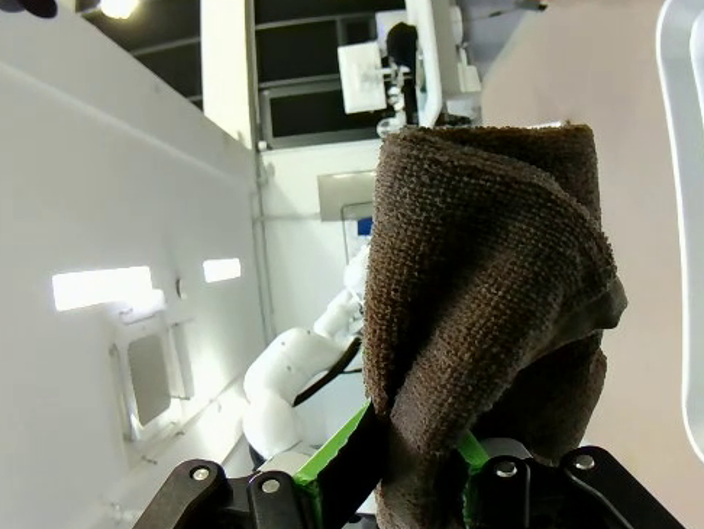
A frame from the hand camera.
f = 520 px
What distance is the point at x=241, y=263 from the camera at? ~5.18m
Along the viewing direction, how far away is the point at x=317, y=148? ~5.87m
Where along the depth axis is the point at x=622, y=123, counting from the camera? ~0.48m
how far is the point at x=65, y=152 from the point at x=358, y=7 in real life ~4.06m
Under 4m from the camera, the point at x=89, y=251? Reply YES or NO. YES
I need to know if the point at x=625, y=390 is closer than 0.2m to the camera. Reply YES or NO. NO
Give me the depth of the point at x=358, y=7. ~5.45m
